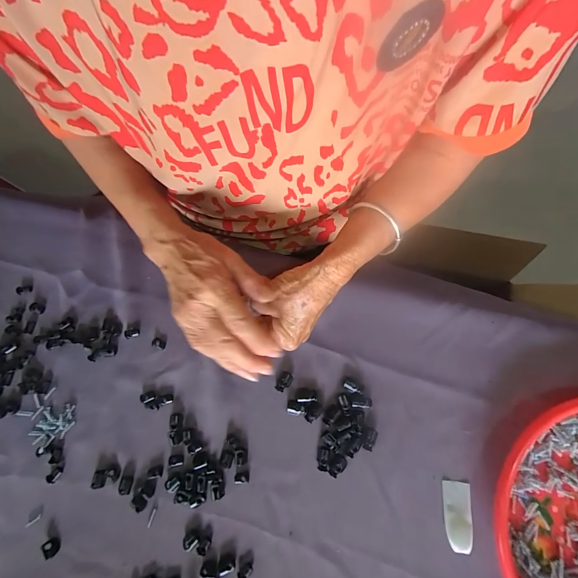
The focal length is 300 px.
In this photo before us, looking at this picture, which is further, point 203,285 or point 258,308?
point 258,308

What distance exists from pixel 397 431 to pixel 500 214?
126.1 cm

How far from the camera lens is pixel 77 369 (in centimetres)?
32.3

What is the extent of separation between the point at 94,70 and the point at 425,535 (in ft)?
1.52

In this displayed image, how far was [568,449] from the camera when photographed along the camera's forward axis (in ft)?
0.96

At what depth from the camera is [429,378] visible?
1.045 ft

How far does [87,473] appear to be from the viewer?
0.30m

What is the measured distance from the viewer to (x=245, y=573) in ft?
0.92

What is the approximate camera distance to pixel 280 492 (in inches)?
11.67

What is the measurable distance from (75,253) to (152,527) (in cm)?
30.2

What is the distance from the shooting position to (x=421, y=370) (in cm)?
32.0

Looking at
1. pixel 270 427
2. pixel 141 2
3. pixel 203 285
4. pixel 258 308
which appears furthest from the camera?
pixel 270 427

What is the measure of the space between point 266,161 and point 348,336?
0.646 ft

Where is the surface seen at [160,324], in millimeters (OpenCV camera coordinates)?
(-144, 39, 335)

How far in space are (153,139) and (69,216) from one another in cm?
20.6

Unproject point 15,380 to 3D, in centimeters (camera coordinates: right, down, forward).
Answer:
(-29.2, 9.8, 32.0)

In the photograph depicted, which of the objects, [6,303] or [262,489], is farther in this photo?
[6,303]

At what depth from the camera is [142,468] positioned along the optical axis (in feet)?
0.99

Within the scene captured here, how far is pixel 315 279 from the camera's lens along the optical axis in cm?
26.2

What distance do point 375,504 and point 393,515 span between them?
1.9 cm

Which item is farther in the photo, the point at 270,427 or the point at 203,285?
the point at 270,427

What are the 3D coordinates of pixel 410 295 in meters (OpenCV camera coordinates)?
(0.136, 0.008, 0.335)

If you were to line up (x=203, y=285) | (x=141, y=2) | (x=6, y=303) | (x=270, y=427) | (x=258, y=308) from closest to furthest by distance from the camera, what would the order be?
1. (x=141, y=2)
2. (x=203, y=285)
3. (x=258, y=308)
4. (x=270, y=427)
5. (x=6, y=303)
